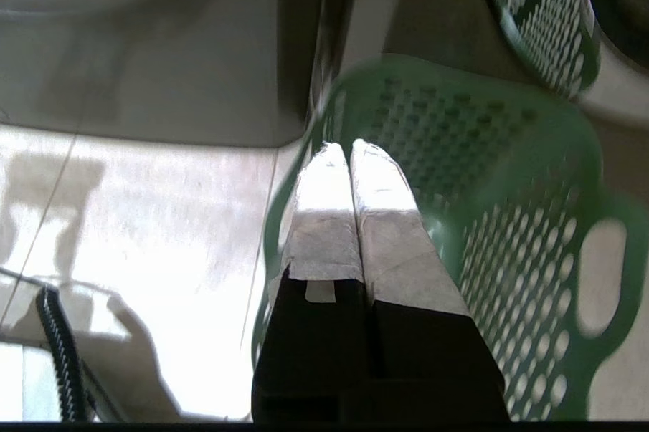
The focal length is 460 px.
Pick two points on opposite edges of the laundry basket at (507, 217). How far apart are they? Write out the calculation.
Physical size ≈ 33.7 cm
Edge pixels: (378, 60), (615, 349)
Size in the image = √((615 - 378)² + (349 - 60)²) = 374 px
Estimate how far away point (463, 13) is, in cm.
42.3
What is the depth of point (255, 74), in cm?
58.4
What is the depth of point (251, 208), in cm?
73.1
